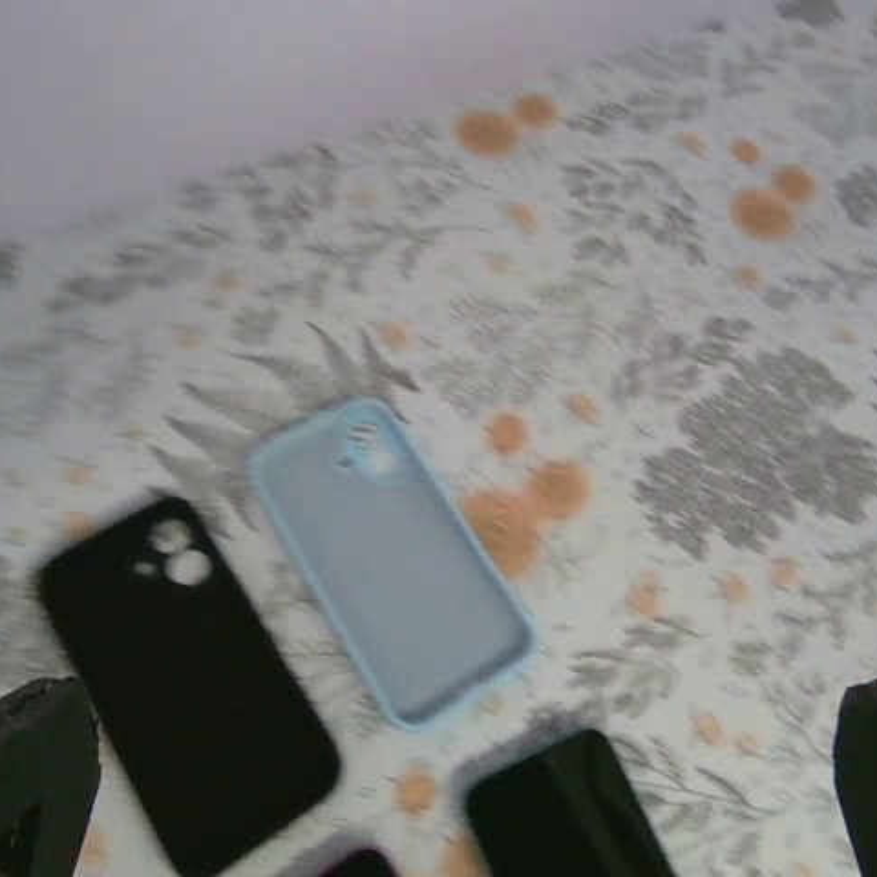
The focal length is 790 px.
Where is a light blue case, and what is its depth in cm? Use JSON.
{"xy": [393, 558], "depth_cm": 37.2}
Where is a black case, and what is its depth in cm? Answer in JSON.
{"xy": [187, 686], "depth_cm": 33.3}
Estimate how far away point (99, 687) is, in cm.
32.9
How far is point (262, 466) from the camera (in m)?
0.38
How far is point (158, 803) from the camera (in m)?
0.31
